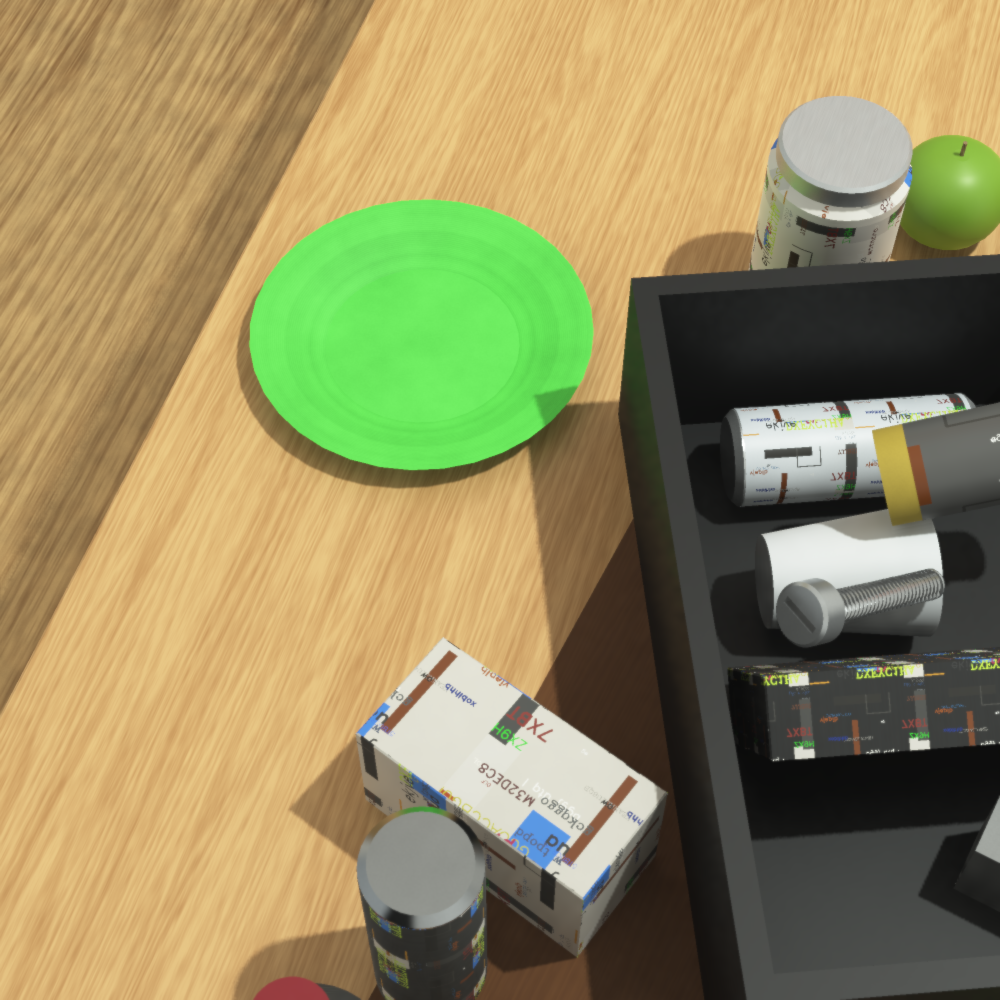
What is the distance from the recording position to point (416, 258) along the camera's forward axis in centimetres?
107.5

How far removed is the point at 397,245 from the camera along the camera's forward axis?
1076mm

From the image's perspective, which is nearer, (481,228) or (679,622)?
(679,622)

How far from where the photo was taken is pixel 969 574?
95.8 cm

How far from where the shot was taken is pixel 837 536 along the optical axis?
0.898 meters

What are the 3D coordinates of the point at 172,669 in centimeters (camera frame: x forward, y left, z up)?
(93.1, 17.1, -8.9)

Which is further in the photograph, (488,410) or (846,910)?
(488,410)

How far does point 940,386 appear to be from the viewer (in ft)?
3.285

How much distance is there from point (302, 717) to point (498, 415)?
210 mm

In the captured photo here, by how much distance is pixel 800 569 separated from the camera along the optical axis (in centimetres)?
89.1

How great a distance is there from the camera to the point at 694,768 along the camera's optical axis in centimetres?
81.4

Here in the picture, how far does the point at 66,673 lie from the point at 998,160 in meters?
0.609

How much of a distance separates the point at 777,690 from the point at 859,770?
0.116m

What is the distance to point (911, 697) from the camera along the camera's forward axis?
0.808 m

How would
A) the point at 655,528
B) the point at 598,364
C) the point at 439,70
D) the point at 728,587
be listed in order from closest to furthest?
the point at 655,528 → the point at 728,587 → the point at 598,364 → the point at 439,70

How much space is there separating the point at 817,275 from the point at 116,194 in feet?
5.027

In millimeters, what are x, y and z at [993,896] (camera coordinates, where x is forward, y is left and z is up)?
(846, -234, -188)
